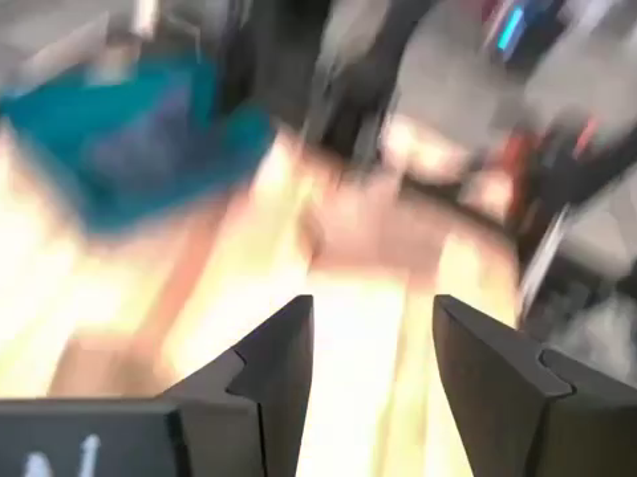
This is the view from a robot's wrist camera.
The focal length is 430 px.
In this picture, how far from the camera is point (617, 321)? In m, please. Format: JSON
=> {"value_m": 0.797}
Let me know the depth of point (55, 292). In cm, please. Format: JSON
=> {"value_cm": 41.2}
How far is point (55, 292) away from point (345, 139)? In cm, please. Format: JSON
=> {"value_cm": 43.9}
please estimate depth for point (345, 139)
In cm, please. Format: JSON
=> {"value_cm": 67.0}
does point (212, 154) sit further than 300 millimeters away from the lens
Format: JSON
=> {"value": true}
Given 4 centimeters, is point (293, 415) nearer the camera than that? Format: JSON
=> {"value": false}
